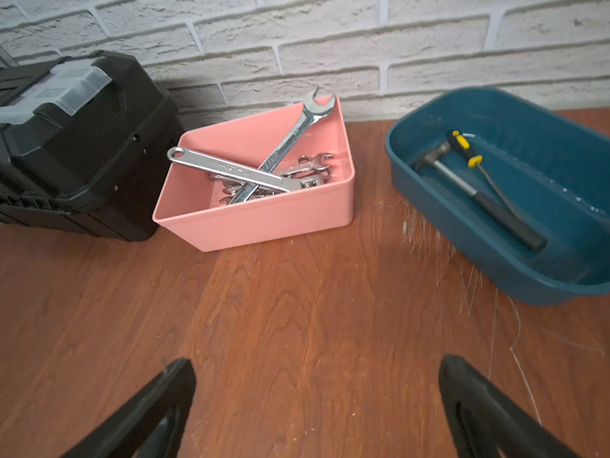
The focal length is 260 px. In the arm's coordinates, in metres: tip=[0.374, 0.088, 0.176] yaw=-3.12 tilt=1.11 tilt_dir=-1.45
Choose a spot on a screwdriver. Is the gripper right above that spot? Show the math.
Screwdriver: pixel (480, 168)
Where the gripper would land: (360, 408)
Gap right in the image ~ 0.173 m
Gap up in the image ~ 0.237 m
Image right, in the arm's axes = (cos(yaw), sin(yaw)) = (cos(-3.12), sin(-3.12)) = (-1.000, -0.022)
Image up, in the arm's axes = (-sin(yaw), cos(yaw)) = (0.022, -1.000)
Move = gap right * image right + gap up * image up = 0.173 * (-1.000, -0.022) + 0.237 * (0.022, -1.000) = (-0.168, -0.241) m
New position = tip + move = (0.374, 0.088) + (-0.168, -0.241) = (0.206, -0.153) m
Length of the move = sqrt((-0.168)**2 + (-0.241)**2) = 0.294 m
Lined up (within 0.02 m)? 0.294 >= 0.02, so no
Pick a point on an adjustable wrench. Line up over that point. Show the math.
Adjustable wrench: pixel (226, 165)
Where the gripper would land: (360, 408)
Gap right in the image ~ -0.158 m
Gap up in the image ~ 0.260 m
Image right, in the arm's axes = (cos(yaw), sin(yaw)) = (cos(-3.12), sin(-3.12)) = (-1.000, -0.022)
Image up, in the arm's axes = (-sin(yaw), cos(yaw)) = (0.022, -1.000)
Move = gap right * image right + gap up * image up = -0.158 * (-1.000, -0.022) + 0.260 * (0.022, -1.000) = (0.164, -0.257) m
New position = tip + move = (0.374, 0.088) + (0.164, -0.257) = (0.538, -0.169) m
Length of the move = sqrt(0.164**2 + (-0.257)**2) = 0.305 m
Lined up before the move (within 0.02 m)? 0.305 >= 0.02, so no
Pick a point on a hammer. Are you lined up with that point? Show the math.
Hammer: pixel (480, 195)
Where the gripper would land: (360, 408)
Gap right in the image ~ 0.159 m
Gap up in the image ~ 0.196 m
Image right, in the arm's axes = (cos(yaw), sin(yaw)) = (cos(-3.12), sin(-3.12)) = (-1.000, -0.022)
Image up, in the arm's axes = (-sin(yaw), cos(yaw)) = (0.022, -1.000)
Move = gap right * image right + gap up * image up = 0.159 * (-1.000, -0.022) + 0.196 * (0.022, -1.000) = (-0.155, -0.199) m
New position = tip + move = (0.374, 0.088) + (-0.155, -0.199) = (0.219, -0.111) m
Length of the move = sqrt((-0.155)**2 + (-0.199)**2) = 0.252 m
Lined up (within 0.02 m)? 0.252 >= 0.02, so no
